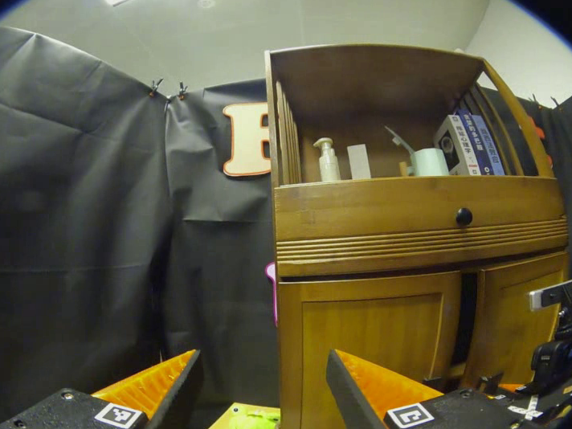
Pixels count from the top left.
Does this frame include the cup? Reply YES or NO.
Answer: YES
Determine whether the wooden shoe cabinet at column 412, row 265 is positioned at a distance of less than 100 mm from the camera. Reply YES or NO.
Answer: NO
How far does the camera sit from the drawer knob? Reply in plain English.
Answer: The camera depth at the drawer knob is 300 mm.
